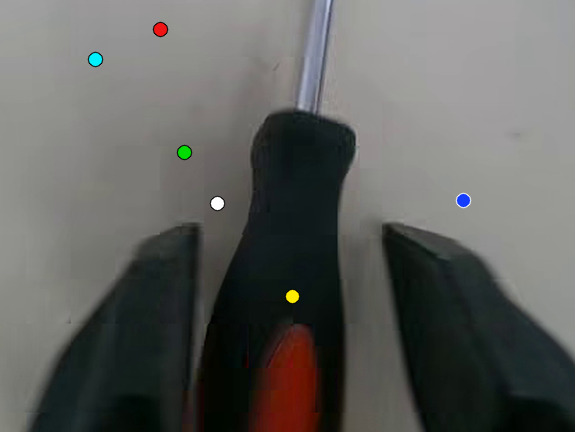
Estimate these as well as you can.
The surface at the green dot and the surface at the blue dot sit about 2.2 inches from each other.
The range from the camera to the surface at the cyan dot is 4.4 inches.
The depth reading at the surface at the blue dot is 4.2 inches.
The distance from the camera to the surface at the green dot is 4.2 inches.
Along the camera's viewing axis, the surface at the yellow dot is 3.6 inches out.
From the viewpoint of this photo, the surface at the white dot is 4.1 inches away.
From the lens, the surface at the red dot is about 4.5 inches away.
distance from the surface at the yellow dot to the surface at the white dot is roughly 0.9 inches
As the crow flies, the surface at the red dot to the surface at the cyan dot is 0.6 inches.
